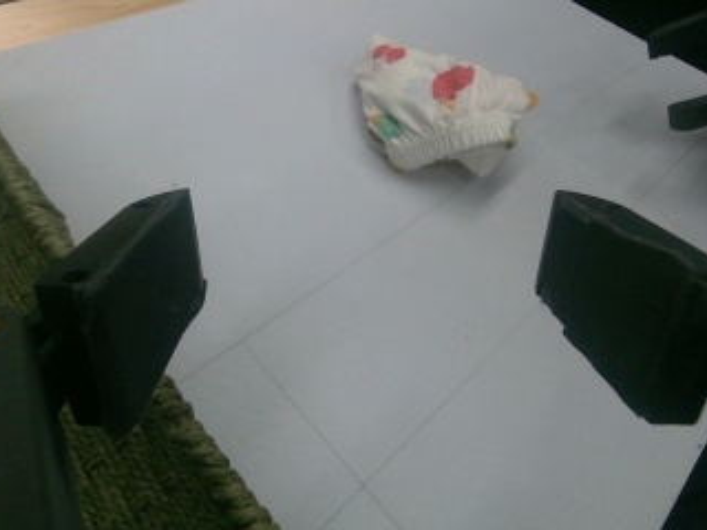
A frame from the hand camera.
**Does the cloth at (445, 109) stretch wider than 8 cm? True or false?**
true

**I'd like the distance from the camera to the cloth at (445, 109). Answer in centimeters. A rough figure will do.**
Close to 31 cm.

